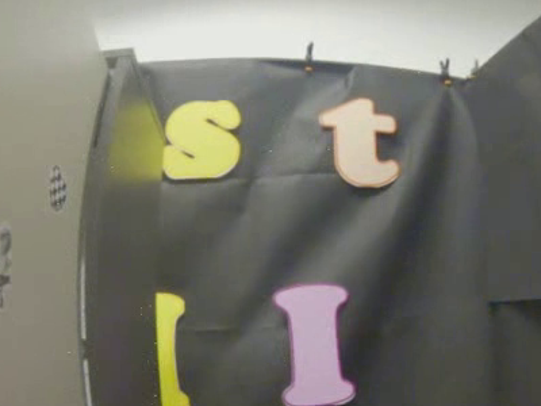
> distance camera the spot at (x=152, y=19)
~1261 mm
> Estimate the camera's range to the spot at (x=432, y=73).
~1105 mm
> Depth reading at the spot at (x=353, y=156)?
~1015 mm
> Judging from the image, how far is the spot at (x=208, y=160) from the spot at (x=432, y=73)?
~634 mm
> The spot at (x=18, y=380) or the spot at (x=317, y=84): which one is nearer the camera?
the spot at (x=18, y=380)
